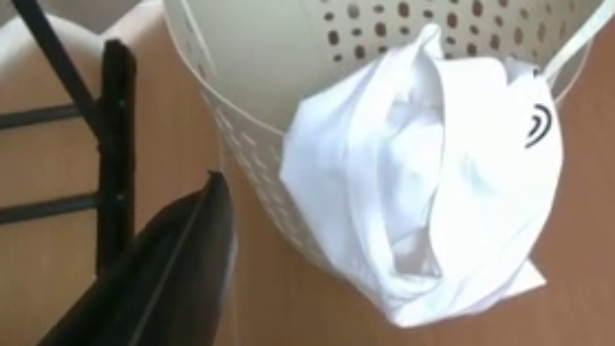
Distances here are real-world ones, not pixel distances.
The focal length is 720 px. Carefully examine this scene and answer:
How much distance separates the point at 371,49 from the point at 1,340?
0.583m

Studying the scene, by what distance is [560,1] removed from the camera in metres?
0.746

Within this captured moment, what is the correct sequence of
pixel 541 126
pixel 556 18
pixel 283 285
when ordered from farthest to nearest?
pixel 283 285, pixel 556 18, pixel 541 126

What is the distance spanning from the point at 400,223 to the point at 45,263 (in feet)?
1.856

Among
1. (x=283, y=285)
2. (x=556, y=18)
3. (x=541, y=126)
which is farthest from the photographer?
(x=283, y=285)

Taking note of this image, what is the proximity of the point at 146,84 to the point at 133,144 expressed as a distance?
116 mm

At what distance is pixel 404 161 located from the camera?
1.840 feet

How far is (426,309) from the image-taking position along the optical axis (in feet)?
1.935

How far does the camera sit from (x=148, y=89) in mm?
1123

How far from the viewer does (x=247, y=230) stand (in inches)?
37.28

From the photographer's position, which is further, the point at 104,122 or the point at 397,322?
the point at 104,122

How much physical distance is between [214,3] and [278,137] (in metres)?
0.253

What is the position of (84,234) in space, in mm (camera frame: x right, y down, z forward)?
(-279, 82, 986)

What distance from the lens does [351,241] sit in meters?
0.590

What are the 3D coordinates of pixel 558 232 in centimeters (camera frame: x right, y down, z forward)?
(32.1, 7.5, 87.8)

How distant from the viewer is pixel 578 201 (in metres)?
0.904

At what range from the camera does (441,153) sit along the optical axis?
55.0cm

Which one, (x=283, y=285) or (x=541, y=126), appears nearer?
(x=541, y=126)

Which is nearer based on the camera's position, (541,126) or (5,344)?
(541,126)

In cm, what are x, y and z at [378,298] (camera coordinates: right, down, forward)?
(6.1, 10.6, 60.2)

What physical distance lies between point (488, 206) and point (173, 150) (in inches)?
23.19

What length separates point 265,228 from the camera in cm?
94.8

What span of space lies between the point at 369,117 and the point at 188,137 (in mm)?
528
